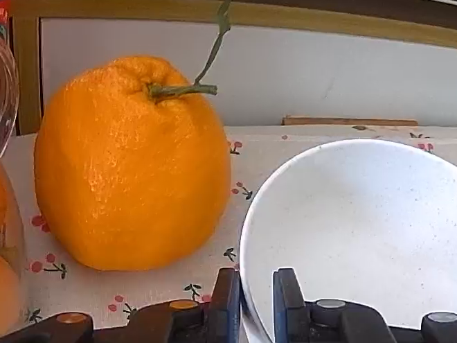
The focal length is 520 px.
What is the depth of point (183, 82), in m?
0.21
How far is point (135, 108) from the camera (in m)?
0.19
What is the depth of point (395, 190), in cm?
19.4
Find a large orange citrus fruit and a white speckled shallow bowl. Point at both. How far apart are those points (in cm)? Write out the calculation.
Large orange citrus fruit: at (131, 170), depth ≈ 19.0 cm
White speckled shallow bowl: at (389, 239), depth ≈ 19.2 cm
Difference in the image plane ≈ 10.2 cm
Depth difference = 19.2 - 19.0 = 0.2 cm
Straight-line distance = √(difference in the image plane² + depth difference²) = √(10.2² + 0.2²) = 10.2 cm
